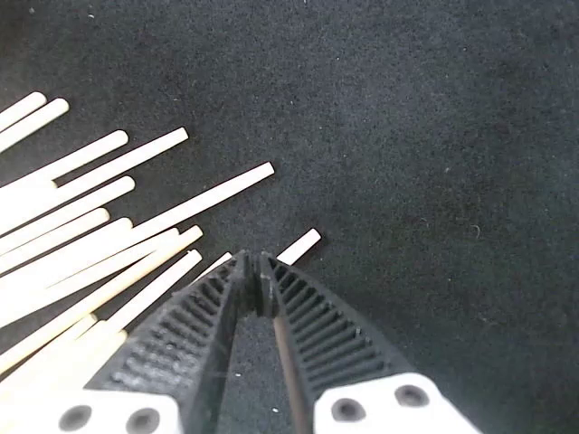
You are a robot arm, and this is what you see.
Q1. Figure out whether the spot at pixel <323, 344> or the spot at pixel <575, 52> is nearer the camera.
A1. spot at pixel <323, 344>

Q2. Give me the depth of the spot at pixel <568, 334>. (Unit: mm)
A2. 140

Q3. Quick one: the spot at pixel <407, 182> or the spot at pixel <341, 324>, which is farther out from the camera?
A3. spot at pixel <407, 182>

